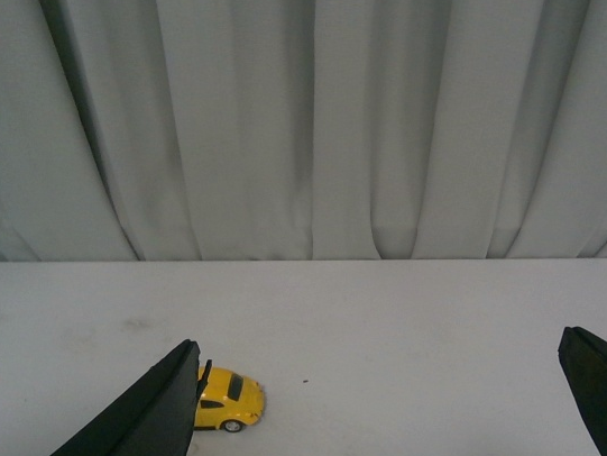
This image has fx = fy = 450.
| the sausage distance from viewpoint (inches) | not visible |
| deeper of the toy and the surface at x=435, y=234 | surface at x=435, y=234 |
